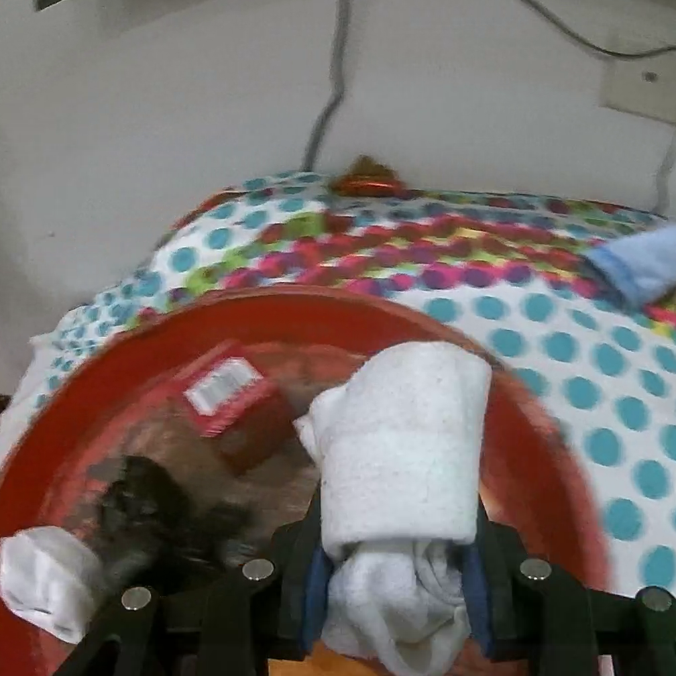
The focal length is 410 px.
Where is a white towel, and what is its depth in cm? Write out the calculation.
Pixel: (393, 440)
Opposite edges: (321, 502), (475, 516)
Apparent size = sqrt((475 - 321)^2 + (516 - 502)^2) = 155 px
Real size ≈ 3.6 cm
Distance from the camera = focal length * real size / apparent size = 410 * 3.6 / 155 = 9.5 cm
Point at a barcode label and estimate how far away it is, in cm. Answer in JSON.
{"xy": [233, 374], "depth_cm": 19.1}
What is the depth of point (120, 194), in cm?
40.5
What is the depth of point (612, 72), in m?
0.263
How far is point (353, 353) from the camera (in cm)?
25.5
